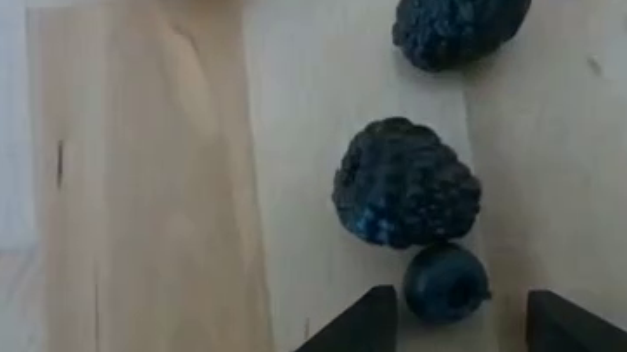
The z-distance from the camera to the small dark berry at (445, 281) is four inches.
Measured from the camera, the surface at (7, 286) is five inches away.
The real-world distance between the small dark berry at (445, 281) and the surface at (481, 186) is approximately one inch.
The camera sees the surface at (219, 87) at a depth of five inches.
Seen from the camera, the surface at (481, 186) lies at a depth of four inches.
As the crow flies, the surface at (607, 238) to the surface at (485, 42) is two inches.
